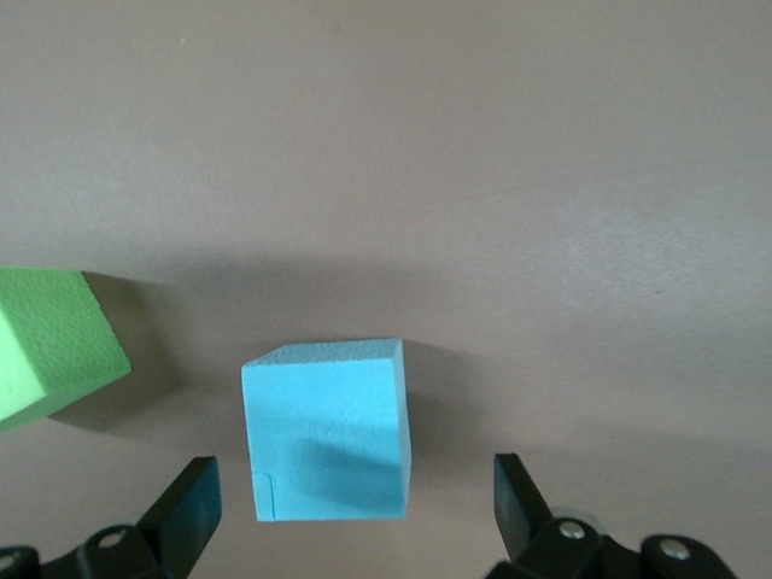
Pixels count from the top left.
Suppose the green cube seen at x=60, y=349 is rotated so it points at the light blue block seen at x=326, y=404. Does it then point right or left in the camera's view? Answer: right
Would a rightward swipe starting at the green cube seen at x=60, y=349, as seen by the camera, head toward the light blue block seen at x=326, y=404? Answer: yes
